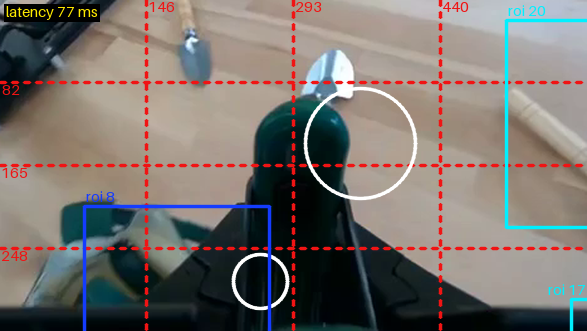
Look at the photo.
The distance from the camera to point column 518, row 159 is 0.335 metres.
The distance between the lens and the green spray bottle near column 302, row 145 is 0.089 metres.
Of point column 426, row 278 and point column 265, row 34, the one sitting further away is point column 265, row 34.
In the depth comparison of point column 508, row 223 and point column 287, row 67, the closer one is point column 508, row 223.
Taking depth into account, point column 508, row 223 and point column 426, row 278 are 0.273 metres apart.
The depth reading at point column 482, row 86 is 0.376 metres.
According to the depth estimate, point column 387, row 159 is 0.348 metres from the camera.
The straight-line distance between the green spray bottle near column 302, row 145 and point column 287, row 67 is 0.342 metres.
